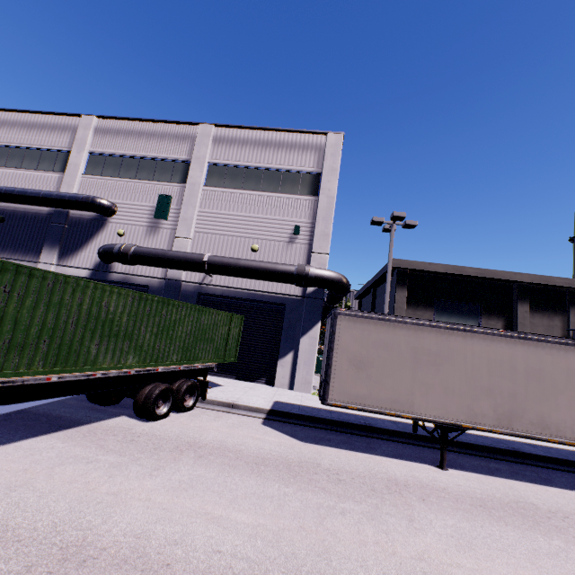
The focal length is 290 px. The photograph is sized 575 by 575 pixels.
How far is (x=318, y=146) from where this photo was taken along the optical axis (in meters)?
17.3

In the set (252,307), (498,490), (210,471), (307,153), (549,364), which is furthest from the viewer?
(307,153)

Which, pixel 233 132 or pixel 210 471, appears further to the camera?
pixel 233 132

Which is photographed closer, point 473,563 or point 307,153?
point 473,563

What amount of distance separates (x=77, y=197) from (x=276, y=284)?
12.6 metres

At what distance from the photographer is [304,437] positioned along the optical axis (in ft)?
29.1

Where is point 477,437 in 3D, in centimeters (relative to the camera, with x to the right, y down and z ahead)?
(721, 568, 1091)

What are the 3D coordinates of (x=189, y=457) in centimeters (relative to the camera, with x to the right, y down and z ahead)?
(-223, 386, 652)

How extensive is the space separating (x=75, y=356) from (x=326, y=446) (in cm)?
700

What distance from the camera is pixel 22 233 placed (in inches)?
701

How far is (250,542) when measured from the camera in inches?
165

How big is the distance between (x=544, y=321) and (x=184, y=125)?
3142cm

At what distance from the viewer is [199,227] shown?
16969mm

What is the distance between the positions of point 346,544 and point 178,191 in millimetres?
17975

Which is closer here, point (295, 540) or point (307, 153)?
point (295, 540)

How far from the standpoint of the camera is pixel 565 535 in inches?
220

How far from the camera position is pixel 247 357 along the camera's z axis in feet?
51.6

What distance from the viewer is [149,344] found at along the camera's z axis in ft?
28.0

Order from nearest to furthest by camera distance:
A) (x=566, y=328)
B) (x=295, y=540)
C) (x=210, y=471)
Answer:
1. (x=295, y=540)
2. (x=210, y=471)
3. (x=566, y=328)

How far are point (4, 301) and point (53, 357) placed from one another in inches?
58.8

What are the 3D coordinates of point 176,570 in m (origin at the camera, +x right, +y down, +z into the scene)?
(-1.37, 3.49, 3.55)

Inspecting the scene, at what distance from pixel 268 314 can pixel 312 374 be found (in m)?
3.96

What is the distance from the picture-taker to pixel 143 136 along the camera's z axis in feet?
60.2
